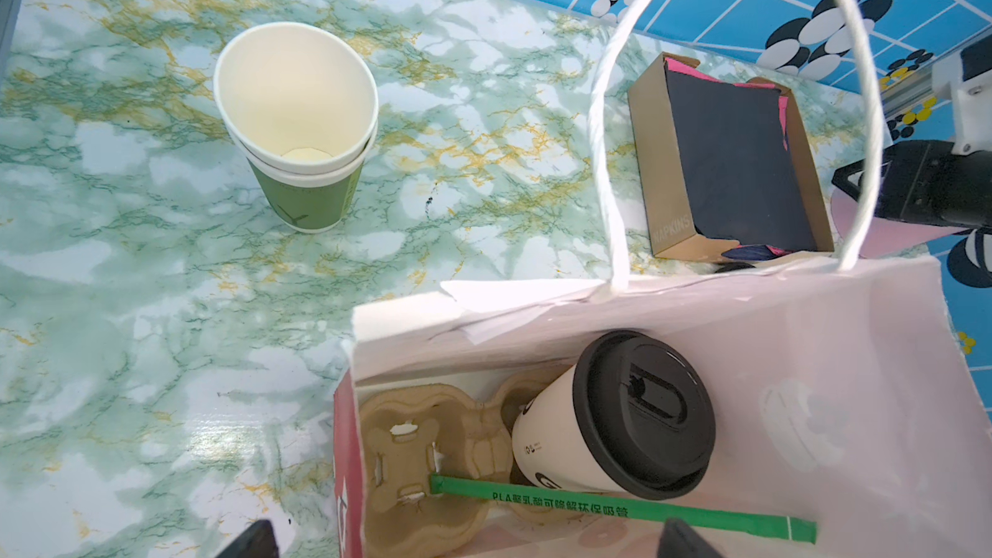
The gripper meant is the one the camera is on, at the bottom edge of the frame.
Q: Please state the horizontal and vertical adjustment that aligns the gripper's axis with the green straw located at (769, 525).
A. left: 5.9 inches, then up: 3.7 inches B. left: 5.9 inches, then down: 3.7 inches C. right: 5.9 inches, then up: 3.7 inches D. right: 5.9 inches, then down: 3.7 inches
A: D
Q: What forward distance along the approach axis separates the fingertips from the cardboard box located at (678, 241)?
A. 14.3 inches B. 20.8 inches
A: A
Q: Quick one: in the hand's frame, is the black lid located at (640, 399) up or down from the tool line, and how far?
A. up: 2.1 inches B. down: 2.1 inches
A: B
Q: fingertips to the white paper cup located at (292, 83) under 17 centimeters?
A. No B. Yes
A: A
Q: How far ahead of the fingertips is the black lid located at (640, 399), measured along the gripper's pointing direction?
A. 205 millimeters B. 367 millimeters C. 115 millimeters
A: C
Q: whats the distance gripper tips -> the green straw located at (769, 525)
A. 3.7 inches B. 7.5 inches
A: B
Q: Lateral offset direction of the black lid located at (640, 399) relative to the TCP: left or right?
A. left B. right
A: B
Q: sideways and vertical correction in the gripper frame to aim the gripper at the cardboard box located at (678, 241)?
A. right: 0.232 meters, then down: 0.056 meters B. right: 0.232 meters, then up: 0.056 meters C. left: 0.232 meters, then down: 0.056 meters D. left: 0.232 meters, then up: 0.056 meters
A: A
